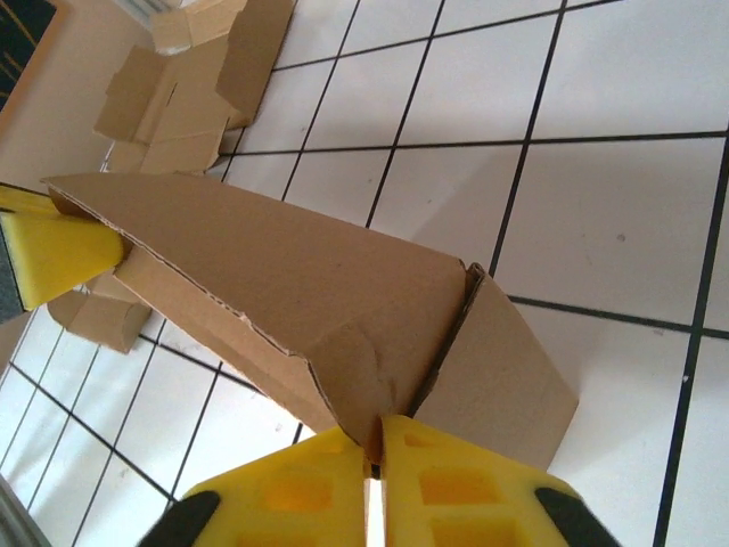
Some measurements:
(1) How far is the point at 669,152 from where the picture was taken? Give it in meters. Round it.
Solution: Roughly 0.23 meters.
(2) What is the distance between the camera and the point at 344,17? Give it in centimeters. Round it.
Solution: Roughly 43 centimeters.
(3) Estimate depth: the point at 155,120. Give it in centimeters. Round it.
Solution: Roughly 59 centimeters.
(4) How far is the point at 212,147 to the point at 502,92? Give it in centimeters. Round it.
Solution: Roughly 31 centimeters.
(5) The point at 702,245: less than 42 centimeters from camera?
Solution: Yes.
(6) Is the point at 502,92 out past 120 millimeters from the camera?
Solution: Yes.
